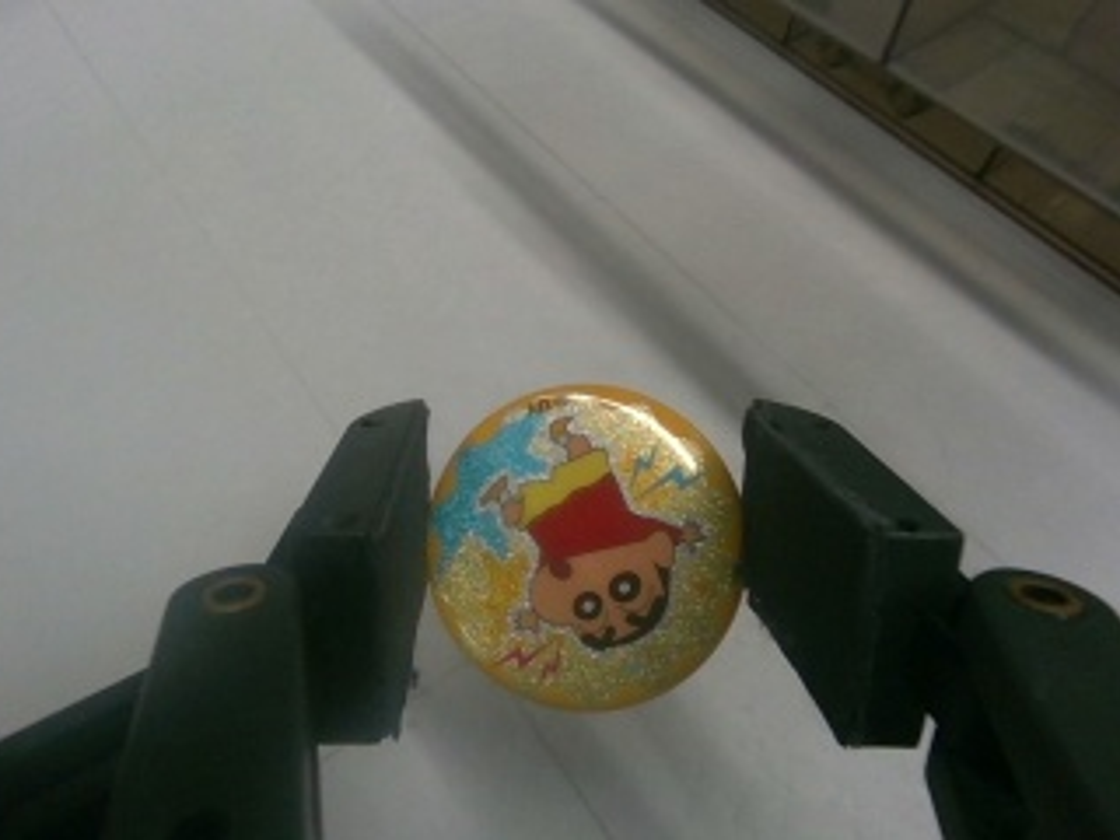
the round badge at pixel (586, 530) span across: 4cm
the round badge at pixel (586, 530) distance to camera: 8cm
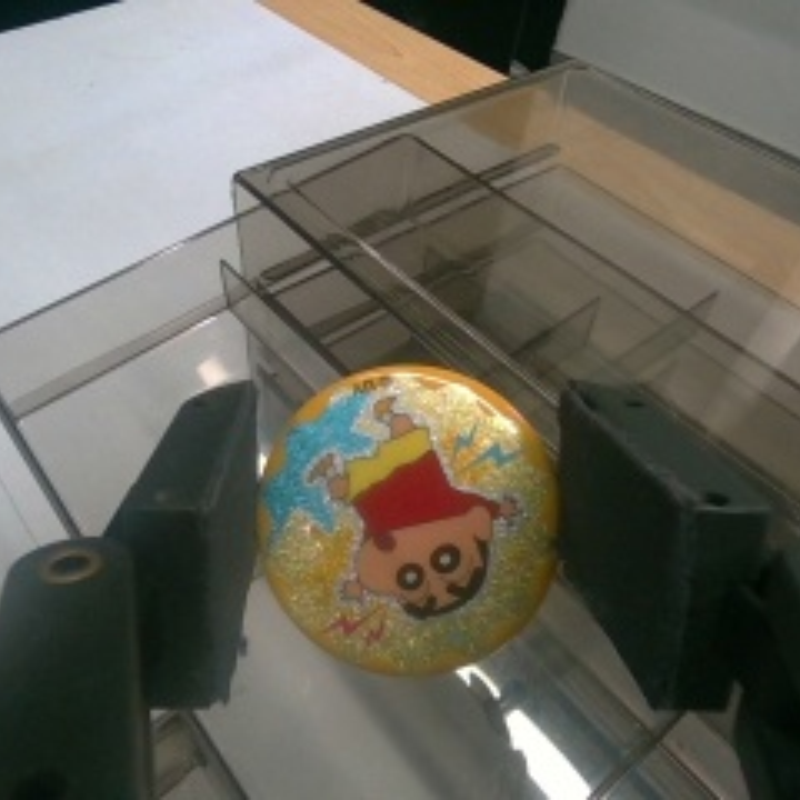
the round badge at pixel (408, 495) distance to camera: 9cm
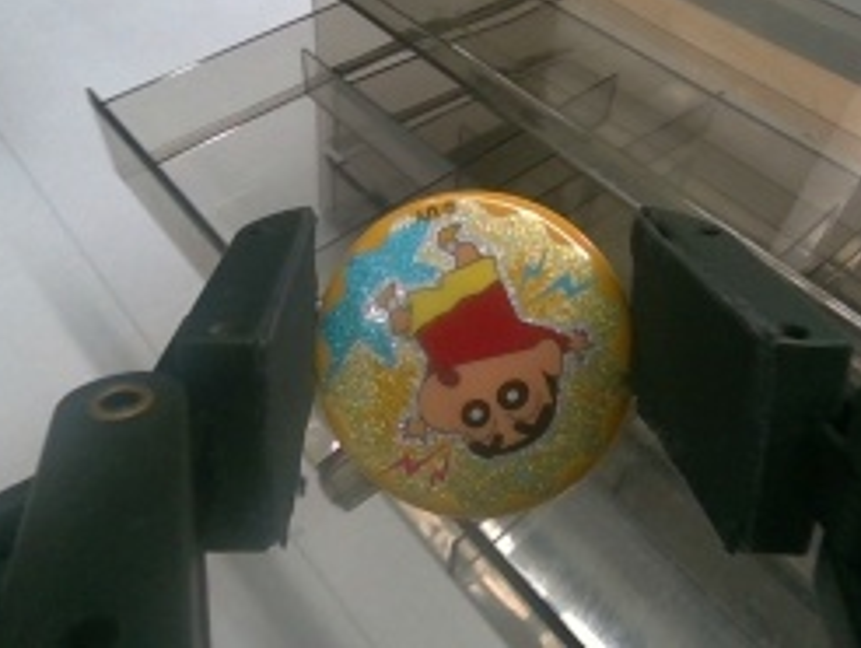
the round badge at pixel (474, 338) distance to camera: 9cm
